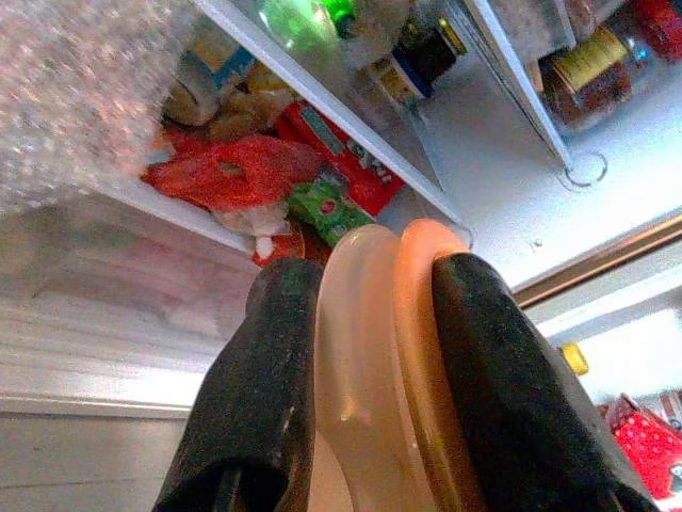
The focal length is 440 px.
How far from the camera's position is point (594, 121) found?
1.676 feet

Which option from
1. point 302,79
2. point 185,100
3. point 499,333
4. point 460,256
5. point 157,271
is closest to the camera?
point 499,333

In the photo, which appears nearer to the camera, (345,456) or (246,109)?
(345,456)

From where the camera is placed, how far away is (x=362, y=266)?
0.318 feet

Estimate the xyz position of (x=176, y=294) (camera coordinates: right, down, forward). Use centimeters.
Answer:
(-23.9, 6.1, 62.6)

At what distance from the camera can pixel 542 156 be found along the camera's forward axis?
551 mm

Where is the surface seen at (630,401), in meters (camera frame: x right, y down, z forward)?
(0.266, 0.138, 0.394)

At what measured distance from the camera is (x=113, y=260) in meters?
0.532

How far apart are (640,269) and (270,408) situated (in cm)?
52.5

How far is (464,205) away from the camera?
1.978 feet

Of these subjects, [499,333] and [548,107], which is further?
[548,107]

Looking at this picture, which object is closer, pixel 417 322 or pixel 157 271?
pixel 417 322

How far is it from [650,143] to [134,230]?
0.592m

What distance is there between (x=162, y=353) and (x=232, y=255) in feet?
0.843

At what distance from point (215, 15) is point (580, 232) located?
0.451 m

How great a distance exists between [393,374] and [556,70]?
0.501 m

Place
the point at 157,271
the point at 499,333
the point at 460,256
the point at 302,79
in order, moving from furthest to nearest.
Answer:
the point at 157,271
the point at 302,79
the point at 460,256
the point at 499,333

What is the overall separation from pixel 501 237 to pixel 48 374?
615mm

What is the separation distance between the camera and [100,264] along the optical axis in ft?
1.746

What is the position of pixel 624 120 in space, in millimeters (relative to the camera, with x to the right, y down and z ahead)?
(332, -155, 503)

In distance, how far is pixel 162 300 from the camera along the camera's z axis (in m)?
0.628

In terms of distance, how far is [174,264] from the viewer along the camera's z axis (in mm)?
564

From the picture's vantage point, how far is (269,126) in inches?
20.50
